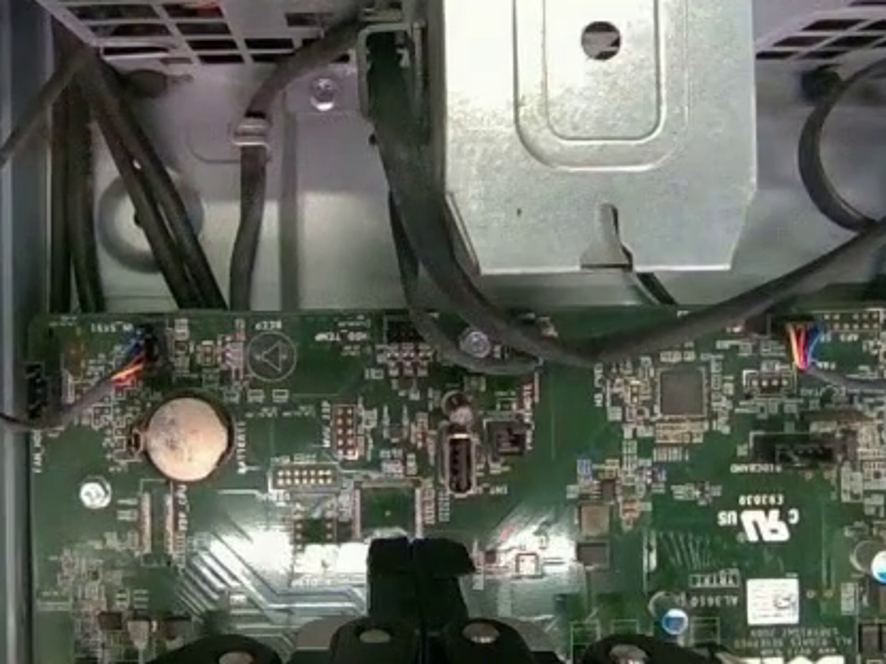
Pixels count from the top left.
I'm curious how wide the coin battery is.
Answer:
2 cm
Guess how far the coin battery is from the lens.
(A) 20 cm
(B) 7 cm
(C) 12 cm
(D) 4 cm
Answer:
A
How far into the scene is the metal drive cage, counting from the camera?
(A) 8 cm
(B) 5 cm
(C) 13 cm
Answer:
C
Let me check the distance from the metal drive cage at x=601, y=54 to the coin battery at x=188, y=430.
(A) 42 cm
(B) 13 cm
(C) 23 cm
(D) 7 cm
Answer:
B
